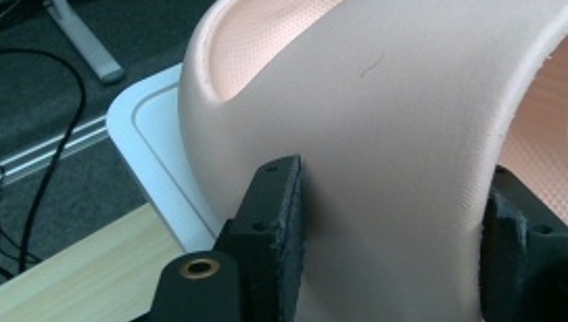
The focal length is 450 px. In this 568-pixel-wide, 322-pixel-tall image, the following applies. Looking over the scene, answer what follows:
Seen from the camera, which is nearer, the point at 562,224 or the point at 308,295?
the point at 562,224

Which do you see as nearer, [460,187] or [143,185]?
[460,187]

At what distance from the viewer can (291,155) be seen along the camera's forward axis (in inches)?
3.82

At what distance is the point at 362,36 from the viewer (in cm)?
9.4

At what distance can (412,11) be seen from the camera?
90 mm

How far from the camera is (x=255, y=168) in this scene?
113 mm

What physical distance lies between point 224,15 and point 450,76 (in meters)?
0.10

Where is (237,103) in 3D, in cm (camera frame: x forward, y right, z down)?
(12.1, -1.2, -1.5)

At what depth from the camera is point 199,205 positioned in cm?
15.5

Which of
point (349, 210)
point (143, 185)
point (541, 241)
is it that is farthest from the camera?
point (143, 185)

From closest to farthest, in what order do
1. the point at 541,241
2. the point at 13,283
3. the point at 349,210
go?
1. the point at 541,241
2. the point at 349,210
3. the point at 13,283

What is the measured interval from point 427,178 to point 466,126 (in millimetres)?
11

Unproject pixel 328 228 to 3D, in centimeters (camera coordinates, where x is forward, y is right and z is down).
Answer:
(9.3, 0.9, 1.4)

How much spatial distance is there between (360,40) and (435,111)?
0.03 meters

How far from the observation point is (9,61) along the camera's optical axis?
153.2 centimetres

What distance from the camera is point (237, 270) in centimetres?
6.8

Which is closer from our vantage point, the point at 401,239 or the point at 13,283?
the point at 401,239

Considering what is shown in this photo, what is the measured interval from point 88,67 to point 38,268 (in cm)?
127.2

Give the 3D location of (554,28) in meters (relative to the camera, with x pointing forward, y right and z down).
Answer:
(0.072, 0.046, -0.023)

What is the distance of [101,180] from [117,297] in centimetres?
96.8

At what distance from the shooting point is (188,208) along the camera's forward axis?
0.15 metres

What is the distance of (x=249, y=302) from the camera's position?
0.07m

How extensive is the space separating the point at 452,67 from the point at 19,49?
175.0 centimetres
